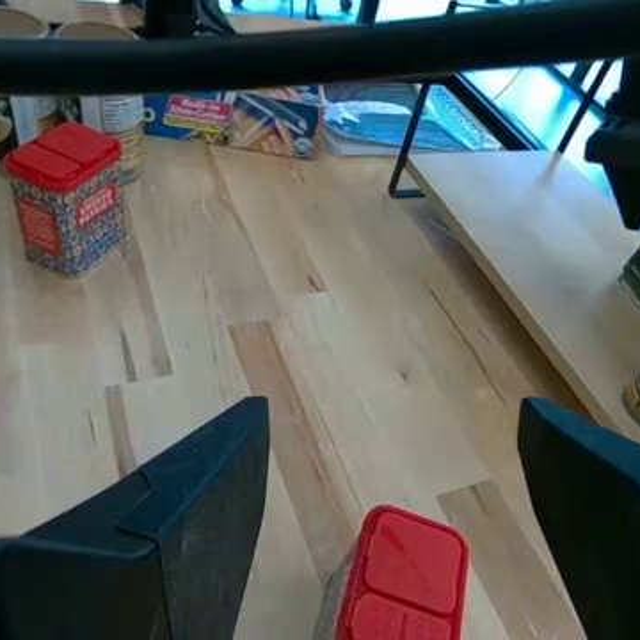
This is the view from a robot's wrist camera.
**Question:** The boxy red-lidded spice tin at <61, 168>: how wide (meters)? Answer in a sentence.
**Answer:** Side to side, the width of the boxy red-lidded spice tin at <61, 168> is about 0.067 m.

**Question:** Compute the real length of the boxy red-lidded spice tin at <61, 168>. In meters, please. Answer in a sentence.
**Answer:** Taking its longest dimension, the boxy red-lidded spice tin at <61, 168> measures about 0.095 m.

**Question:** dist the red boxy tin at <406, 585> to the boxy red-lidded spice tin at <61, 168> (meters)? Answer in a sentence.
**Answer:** The direct distance between the red boxy tin at <406, 585> and the boxy red-lidded spice tin at <61, 168> works out to 0.310 m.

